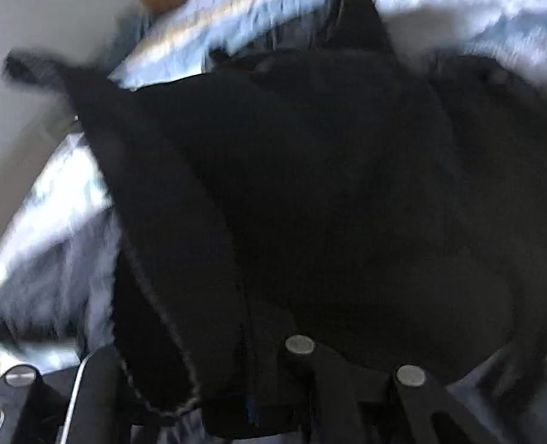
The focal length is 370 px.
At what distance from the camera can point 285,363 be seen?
0.259ft

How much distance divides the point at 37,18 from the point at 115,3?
46.3cm

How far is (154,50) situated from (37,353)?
4.023 ft

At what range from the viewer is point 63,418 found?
0.208 feet

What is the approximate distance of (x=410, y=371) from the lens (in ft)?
0.243

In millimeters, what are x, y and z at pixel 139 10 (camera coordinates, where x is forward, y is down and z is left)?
(1691, -1180, 723)

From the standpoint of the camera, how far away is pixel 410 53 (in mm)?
440

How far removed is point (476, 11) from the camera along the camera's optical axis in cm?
41.9

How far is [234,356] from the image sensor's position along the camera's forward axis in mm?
82

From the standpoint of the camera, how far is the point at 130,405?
0.067m

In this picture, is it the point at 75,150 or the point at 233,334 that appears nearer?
the point at 233,334

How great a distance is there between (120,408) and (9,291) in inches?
21.76

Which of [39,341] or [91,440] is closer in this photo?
[91,440]

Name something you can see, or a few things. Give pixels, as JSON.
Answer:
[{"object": "black sleeve", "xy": [339, 208]}]

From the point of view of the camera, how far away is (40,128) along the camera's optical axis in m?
1.462

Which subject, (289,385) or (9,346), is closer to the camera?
(289,385)

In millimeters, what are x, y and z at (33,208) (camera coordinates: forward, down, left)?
(798, -21, 614)

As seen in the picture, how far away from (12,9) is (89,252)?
68.79 inches
